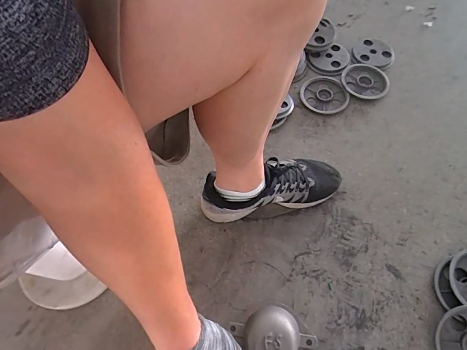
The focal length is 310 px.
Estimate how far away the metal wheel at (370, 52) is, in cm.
85.6
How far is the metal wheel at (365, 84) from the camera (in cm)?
81.1
